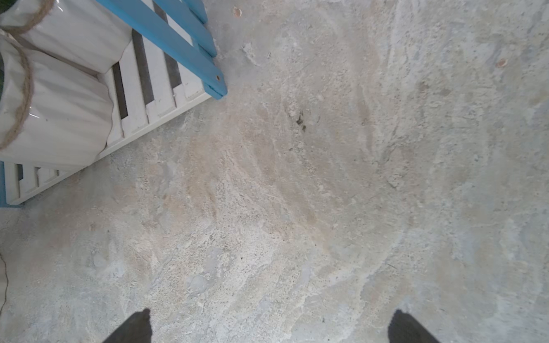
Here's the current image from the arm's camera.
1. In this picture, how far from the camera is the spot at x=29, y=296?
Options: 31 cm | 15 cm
31 cm
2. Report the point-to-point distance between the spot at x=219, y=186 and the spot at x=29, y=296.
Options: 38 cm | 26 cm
26 cm
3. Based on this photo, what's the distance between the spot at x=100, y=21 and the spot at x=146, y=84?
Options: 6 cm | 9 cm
6 cm
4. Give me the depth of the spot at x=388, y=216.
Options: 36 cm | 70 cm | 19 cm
19 cm
